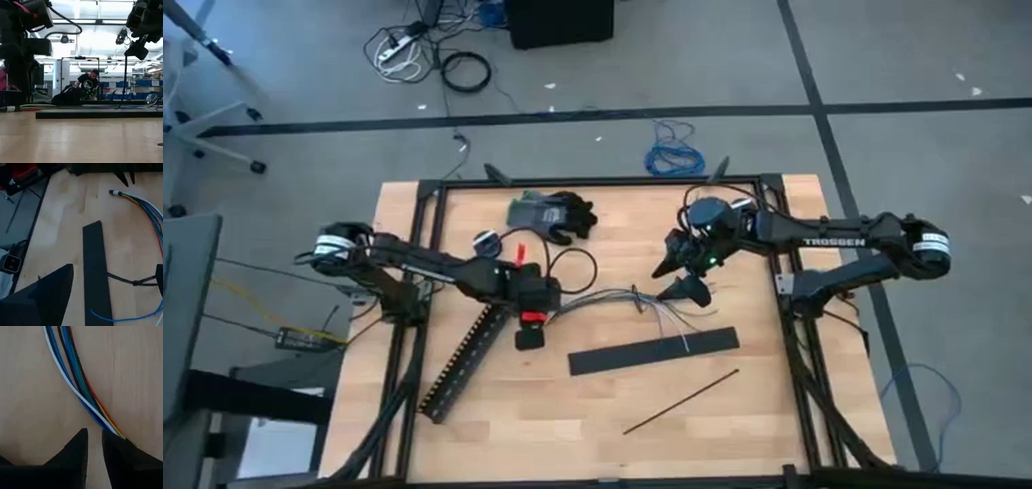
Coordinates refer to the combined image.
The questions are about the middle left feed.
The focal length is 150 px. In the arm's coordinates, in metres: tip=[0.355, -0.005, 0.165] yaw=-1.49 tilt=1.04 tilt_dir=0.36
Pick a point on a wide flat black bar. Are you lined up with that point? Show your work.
Wide flat black bar: at (97, 271)
Where the gripper would land, going straight down: (151, 312)
Error right in the image ≈ -0.092 m
Error up in the image ≈ 0.085 m
Image right, in the arm's axes = (cos(yaw), sin(yaw)) = (cos(-1.49), sin(-1.49)) = (0.081, -0.997)
Image up, in the arm's axes = (-sin(yaw), cos(yaw)) = (0.997, 0.081)
Move = error right · image right + error up · image up = -0.092 · (0.081, -0.997) + 0.085 · (0.997, 0.081) = (0.077, 0.099) m
Target = tip + move = (0.355, -0.005) + (0.077, 0.099) = (0.432, 0.094) m
Distance to move = √(0.077² + 0.099²) = 0.125 m
Lined up (within 0.02 m)? 0.125 ≥ 0.02, so no
